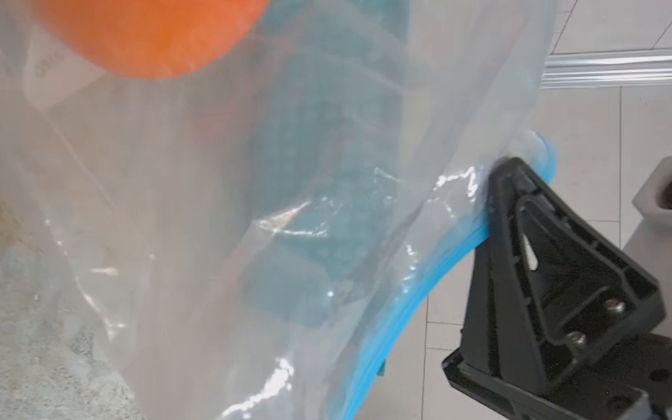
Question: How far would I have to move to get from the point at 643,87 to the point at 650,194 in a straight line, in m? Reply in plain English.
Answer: It comes to 0.650 m.

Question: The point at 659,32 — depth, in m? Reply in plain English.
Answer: It's about 0.753 m away.

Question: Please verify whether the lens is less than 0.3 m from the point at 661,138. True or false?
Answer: False

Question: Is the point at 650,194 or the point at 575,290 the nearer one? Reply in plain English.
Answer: The nearer one is the point at 575,290.

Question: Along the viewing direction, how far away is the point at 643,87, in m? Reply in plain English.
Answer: The depth is 0.803 m.

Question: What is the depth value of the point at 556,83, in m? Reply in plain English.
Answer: I'd say 0.813 m.

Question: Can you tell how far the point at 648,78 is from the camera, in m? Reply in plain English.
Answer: About 0.798 m from the camera.

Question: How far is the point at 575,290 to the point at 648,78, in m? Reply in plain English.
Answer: Somewhere around 0.726 m.

